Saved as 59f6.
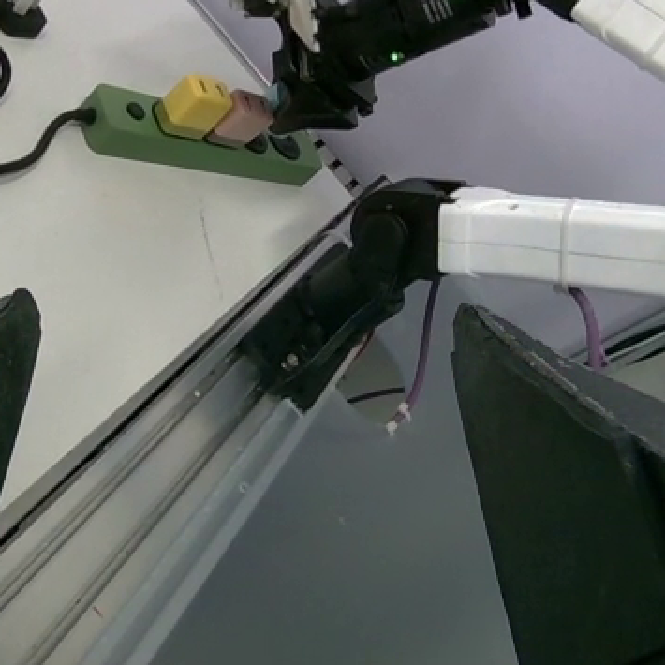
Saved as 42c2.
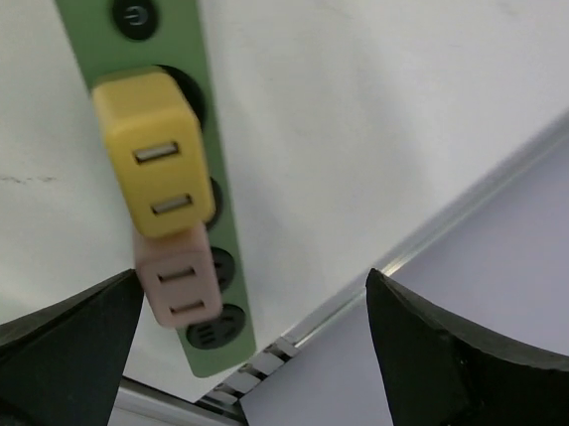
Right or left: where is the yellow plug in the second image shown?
left
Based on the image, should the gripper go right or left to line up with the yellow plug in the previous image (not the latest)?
left
